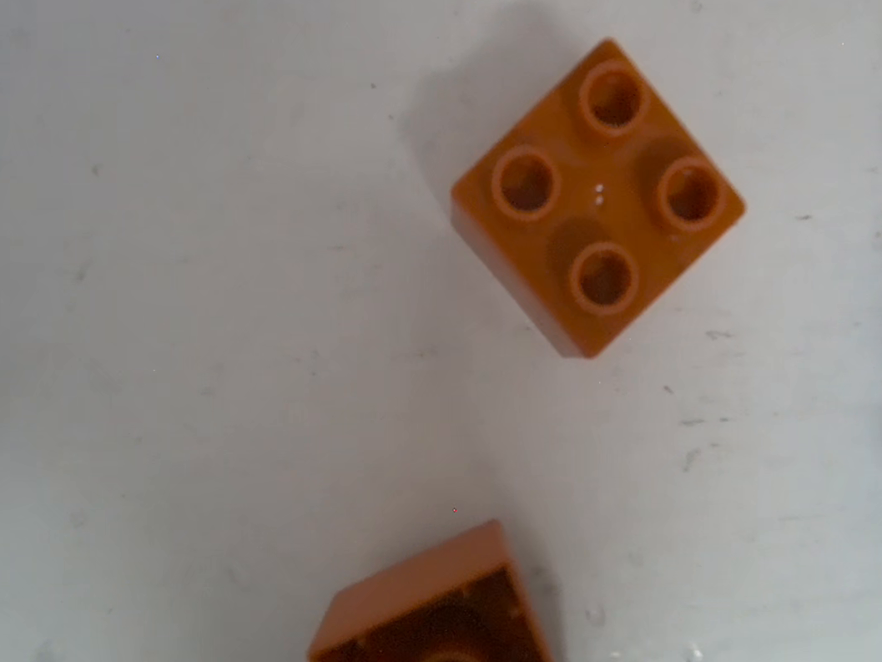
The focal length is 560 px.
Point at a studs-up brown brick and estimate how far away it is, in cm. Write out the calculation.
Location: (598, 196)
Endpoints: (517, 123), (670, 285)
Apparent span = sqrt((670 - 517)^2 + (285 - 123)^2) = 223 px
True span ≈ 3.2 cm
Distance from the camera = focal length * true span / apparent span = 560 * 3.2 / 223 = 8.0 cm
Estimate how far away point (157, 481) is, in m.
0.101
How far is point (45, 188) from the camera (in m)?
0.099
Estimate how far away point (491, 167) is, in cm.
8.3
